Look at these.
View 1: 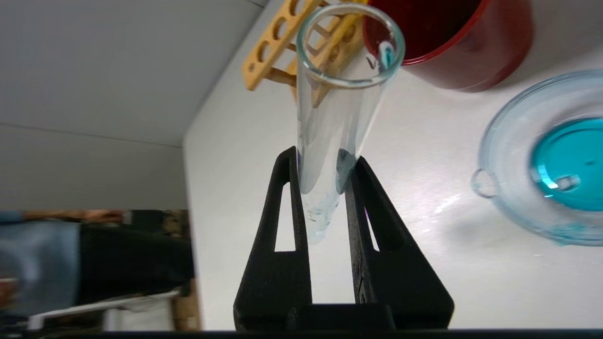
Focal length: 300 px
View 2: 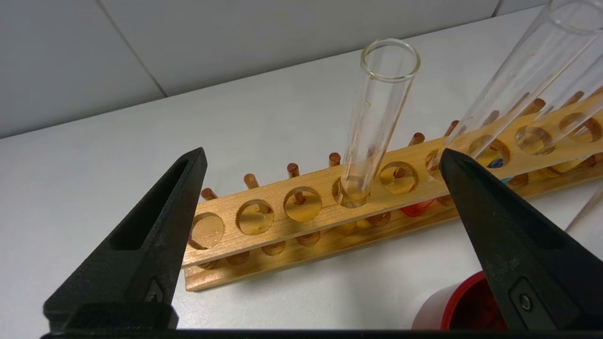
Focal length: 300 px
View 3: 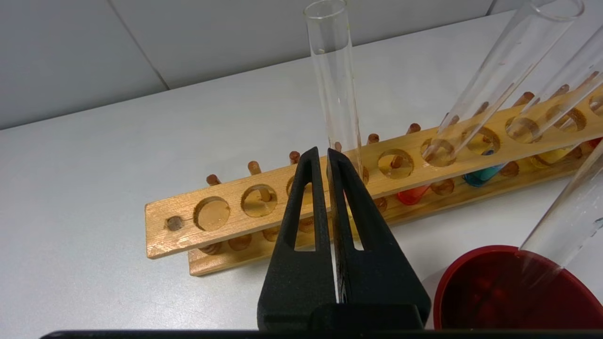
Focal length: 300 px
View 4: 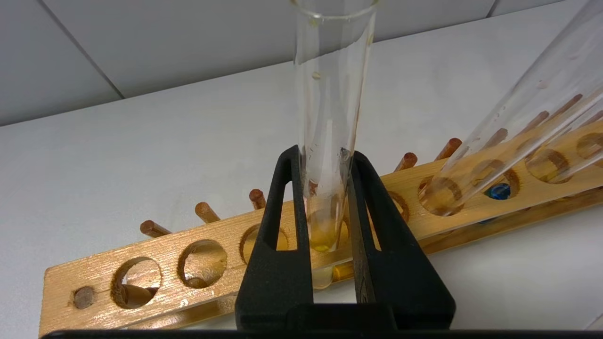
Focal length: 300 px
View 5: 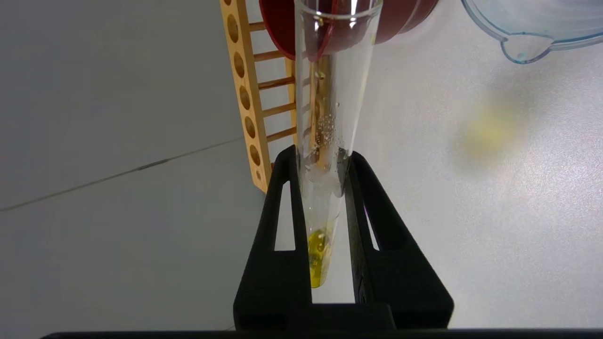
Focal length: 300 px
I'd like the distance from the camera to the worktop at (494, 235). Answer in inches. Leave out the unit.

8.3

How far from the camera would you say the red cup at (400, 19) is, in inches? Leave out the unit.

7.1

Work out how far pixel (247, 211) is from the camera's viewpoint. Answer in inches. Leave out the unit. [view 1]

18.6

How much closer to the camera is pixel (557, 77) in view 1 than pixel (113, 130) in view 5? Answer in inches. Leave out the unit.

9.0

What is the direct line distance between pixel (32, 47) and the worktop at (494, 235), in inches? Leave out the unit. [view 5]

19.7

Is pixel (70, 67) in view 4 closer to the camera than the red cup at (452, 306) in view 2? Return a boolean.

False

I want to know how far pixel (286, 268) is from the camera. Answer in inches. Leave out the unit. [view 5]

3.0

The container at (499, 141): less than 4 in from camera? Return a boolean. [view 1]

False

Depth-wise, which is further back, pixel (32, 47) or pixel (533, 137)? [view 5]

pixel (32, 47)

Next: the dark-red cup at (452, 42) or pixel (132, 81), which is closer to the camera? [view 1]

dark-red cup at (452, 42)

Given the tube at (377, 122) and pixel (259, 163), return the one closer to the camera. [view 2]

tube at (377, 122)

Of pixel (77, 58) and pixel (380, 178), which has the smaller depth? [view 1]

pixel (380, 178)

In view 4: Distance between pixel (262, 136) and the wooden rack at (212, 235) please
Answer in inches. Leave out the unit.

5.7

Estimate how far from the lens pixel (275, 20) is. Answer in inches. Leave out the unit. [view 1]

11.7

